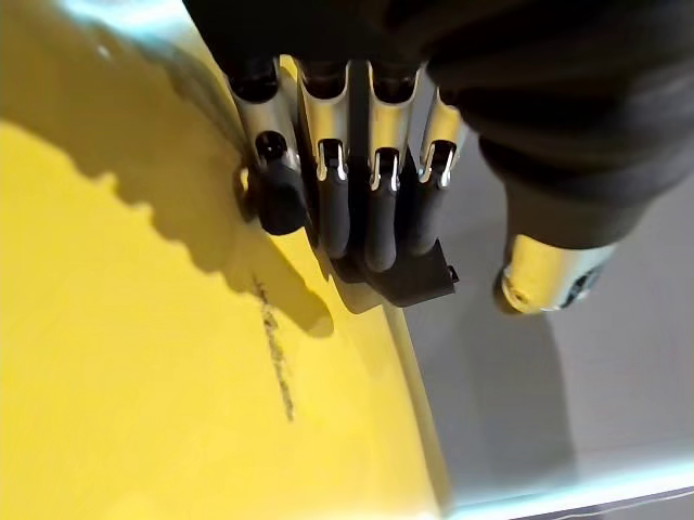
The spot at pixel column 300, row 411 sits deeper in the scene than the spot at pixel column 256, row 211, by 2.2 cm.
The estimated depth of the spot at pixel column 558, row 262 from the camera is 7.2 cm.
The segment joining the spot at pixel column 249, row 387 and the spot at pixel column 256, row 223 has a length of 4.8 cm.
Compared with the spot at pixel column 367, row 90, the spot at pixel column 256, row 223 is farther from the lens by 2.1 cm.
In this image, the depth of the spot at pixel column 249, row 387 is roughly 8.8 cm.
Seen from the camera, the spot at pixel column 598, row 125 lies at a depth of 4.3 cm.
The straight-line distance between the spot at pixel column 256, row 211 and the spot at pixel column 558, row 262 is 8.1 cm.
